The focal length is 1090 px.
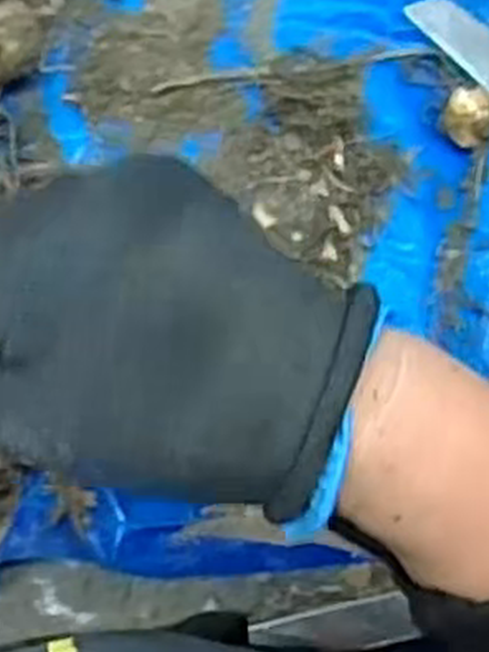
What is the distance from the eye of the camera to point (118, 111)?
0.463 meters

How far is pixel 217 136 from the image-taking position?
1.535 ft

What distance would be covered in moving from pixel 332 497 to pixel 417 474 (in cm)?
2.0

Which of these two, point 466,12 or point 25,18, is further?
point 466,12

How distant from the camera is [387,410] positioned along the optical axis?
250mm

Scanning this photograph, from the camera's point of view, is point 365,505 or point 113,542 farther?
point 113,542

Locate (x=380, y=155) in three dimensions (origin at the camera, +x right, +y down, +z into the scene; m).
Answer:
(0.057, -0.071, 0.479)

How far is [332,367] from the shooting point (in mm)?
244

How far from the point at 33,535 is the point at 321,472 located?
0.192 metres

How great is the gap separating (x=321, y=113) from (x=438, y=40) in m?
0.064

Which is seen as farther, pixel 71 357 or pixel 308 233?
pixel 308 233

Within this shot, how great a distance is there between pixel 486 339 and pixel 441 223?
2.10 inches

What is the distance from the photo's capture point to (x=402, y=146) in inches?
19.25

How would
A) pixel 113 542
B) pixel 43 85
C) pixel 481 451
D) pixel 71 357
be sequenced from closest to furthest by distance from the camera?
1. pixel 71 357
2. pixel 481 451
3. pixel 113 542
4. pixel 43 85

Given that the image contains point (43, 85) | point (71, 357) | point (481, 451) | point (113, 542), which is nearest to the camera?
point (71, 357)

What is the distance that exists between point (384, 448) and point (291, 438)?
0.023 meters

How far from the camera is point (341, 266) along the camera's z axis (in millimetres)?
474

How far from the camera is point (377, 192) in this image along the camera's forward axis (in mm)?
481

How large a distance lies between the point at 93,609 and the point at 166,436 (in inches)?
8.77

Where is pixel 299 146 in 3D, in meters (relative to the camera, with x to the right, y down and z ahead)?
(0.023, -0.075, 0.472)

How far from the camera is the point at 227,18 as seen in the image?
479 millimetres

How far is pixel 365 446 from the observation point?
248 millimetres

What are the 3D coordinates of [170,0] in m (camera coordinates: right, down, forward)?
(-0.031, -0.134, 0.473)
